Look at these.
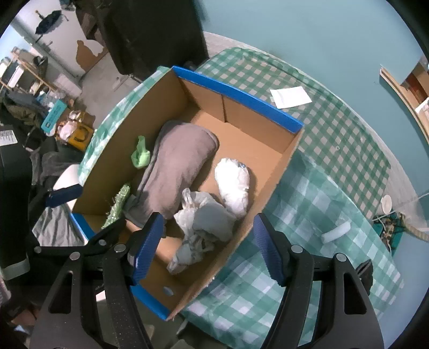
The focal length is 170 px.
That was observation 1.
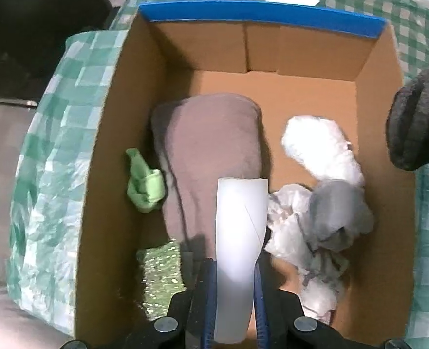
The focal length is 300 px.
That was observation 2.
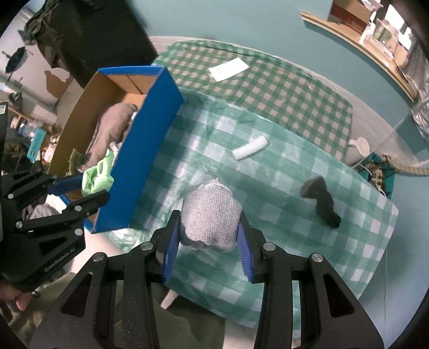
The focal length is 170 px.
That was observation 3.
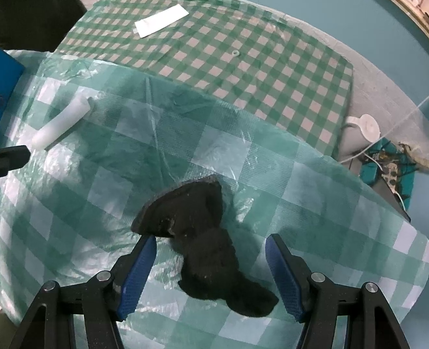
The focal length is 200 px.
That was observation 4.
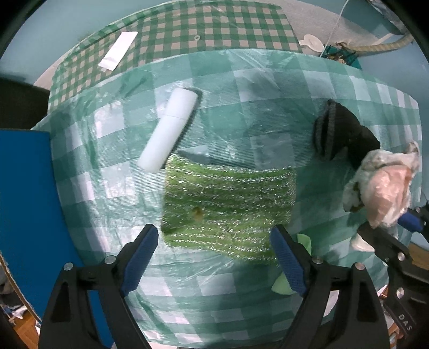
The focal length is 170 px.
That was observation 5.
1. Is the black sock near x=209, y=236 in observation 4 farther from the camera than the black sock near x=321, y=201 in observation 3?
no
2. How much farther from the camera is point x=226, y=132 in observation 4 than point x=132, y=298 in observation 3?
102 millimetres
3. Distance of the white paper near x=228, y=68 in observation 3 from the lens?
733 millimetres
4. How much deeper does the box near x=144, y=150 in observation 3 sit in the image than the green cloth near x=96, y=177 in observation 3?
130 millimetres
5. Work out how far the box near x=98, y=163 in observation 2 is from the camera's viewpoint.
212 millimetres
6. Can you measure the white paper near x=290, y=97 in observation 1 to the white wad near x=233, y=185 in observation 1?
668 millimetres
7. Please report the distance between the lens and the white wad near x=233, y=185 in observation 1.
241 millimetres
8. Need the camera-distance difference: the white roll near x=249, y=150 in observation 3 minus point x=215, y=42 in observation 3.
-432 millimetres
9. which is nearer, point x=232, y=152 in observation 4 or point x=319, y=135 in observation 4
point x=232, y=152 in observation 4
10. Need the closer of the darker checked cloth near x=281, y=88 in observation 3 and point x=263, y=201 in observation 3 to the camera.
point x=263, y=201 in observation 3
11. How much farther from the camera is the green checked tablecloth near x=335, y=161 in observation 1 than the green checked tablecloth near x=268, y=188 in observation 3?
281 millimetres
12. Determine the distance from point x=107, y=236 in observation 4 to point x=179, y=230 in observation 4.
72 millimetres
